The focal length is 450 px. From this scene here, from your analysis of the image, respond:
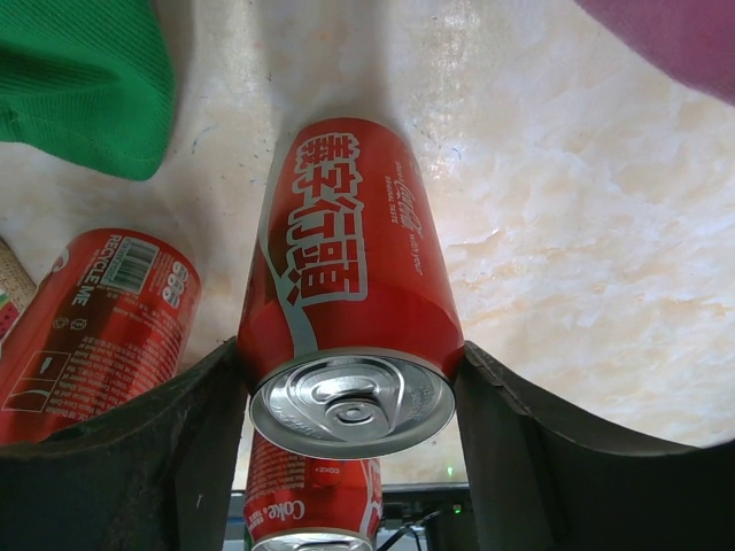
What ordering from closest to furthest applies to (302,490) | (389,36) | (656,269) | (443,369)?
(443,369), (389,36), (302,490), (656,269)

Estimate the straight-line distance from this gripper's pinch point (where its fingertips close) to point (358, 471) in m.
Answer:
0.08

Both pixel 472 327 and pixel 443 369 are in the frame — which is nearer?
pixel 443 369

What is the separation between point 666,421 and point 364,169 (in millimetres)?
384

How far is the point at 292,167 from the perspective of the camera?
157mm

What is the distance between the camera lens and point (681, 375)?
13.09 inches

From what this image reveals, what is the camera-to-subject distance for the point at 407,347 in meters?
0.10

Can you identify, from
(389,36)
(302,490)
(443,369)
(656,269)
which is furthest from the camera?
(656,269)

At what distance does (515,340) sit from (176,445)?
0.25m

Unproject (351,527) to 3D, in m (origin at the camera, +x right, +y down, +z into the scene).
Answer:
(-0.007, 0.105, 0.189)

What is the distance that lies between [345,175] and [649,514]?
0.380 feet

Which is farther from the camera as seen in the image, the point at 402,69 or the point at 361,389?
the point at 402,69

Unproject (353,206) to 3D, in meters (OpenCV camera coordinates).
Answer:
(-0.004, -0.021, 0.130)

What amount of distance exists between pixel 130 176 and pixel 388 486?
378 millimetres

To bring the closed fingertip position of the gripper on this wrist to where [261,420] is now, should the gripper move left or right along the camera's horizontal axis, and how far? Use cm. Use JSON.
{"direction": "left", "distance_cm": 2.4}

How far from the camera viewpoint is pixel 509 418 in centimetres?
8.8

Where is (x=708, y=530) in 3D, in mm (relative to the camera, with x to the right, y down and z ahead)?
(33, 24, 43)

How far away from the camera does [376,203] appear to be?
13.3cm

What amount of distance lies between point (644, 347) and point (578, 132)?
0.19 metres

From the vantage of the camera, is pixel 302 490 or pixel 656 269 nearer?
pixel 302 490

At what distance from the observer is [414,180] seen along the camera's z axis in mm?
161

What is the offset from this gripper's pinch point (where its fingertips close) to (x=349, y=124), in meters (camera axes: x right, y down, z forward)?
(-0.003, -0.078, 0.019)

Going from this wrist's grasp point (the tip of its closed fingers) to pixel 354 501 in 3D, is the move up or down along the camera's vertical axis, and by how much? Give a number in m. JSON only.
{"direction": "down", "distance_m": 0.076}

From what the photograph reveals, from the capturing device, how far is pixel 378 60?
0.17 meters

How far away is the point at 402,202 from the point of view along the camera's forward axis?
0.14 metres

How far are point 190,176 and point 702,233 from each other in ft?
0.85

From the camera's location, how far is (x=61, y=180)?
192 millimetres
